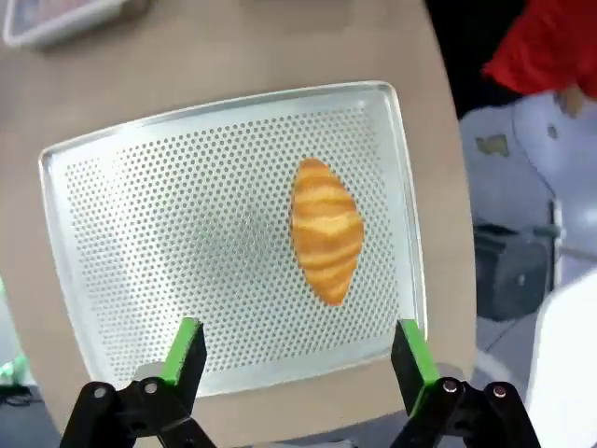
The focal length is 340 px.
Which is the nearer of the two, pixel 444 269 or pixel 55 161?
pixel 55 161

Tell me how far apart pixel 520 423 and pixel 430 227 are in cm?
32.6

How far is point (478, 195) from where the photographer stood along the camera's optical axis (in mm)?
1356

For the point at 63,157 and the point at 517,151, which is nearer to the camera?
the point at 63,157

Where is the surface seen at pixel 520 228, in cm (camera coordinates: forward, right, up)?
(140.8, 108.8, 1.2)

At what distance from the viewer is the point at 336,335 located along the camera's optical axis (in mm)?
368

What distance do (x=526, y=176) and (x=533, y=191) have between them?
0.088 metres

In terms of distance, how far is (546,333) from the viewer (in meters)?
0.426

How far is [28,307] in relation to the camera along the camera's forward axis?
314mm

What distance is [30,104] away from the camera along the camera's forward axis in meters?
0.293

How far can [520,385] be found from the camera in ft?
4.951

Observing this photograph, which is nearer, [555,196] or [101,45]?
[101,45]

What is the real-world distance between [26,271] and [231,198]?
0.276 meters

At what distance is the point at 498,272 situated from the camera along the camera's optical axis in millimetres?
927

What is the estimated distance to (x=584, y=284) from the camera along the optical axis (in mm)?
433

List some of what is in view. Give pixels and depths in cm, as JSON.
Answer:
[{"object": "golden croissant-shaped bread", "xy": [326, 231], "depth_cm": 30.5}, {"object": "perforated metal tray", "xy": [141, 234], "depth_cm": 32.9}]

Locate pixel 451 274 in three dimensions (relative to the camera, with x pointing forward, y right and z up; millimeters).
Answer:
(385, 188, -54)

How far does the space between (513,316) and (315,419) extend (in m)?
0.914
